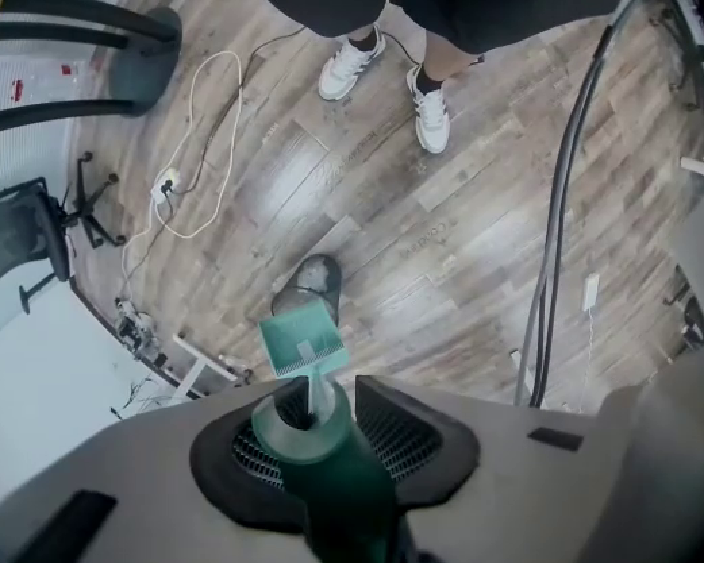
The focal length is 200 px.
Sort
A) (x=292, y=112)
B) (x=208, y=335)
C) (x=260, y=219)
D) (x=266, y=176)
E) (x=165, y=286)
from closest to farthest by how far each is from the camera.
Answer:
(x=292, y=112) < (x=266, y=176) < (x=260, y=219) < (x=165, y=286) < (x=208, y=335)

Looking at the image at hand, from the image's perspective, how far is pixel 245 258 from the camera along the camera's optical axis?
2.856 feet

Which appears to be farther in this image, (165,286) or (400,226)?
(165,286)

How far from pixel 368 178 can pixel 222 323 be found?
116.7cm

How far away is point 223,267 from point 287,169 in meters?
0.59

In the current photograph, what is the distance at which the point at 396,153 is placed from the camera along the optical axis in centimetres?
62.9

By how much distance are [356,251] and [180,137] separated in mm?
927

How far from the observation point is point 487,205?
697mm

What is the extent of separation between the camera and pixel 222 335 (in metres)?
1.19

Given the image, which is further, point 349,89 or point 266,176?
point 266,176

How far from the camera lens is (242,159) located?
64.8cm

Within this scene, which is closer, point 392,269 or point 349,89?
point 349,89

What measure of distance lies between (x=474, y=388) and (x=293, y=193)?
172.8 cm

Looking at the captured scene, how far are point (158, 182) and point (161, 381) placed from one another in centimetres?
232.7

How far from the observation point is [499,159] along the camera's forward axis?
0.60 meters

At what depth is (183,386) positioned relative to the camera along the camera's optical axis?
1.02 metres

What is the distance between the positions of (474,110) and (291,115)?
63.7 centimetres

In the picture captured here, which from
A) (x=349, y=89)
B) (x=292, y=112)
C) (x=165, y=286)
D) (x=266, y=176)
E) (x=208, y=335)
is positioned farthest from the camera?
(x=208, y=335)

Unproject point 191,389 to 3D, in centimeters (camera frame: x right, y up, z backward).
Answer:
(-177.6, -124.0, -173.0)

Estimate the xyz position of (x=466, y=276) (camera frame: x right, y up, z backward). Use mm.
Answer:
(514, 23, -861)

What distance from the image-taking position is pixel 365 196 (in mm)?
715

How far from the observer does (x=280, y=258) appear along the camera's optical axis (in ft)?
2.84

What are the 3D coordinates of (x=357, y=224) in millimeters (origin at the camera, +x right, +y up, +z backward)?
(23, 220, -773)
